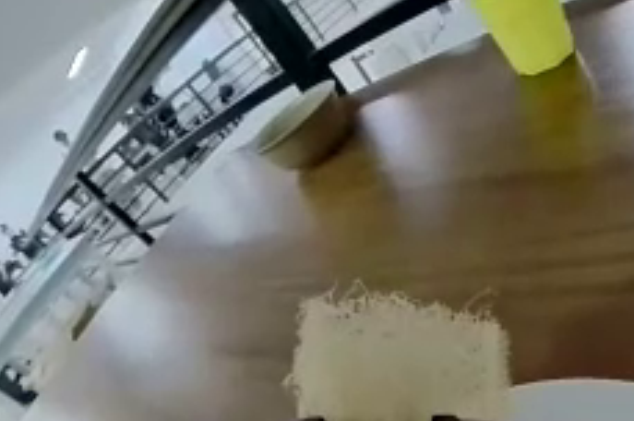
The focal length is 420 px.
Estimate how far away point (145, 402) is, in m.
0.275
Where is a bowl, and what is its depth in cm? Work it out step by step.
Pixel: (311, 126)
Edges: (275, 162), (341, 95)
Apparent span = √((341 − 275)² + (162 − 95)²) = 94 px
True span ≈ 9.6 cm
Distance from the camera = focal length × true span / apparent span = 420 × 9.6 / 94 = 42.9 cm
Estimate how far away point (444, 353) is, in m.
0.112
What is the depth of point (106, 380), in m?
0.345
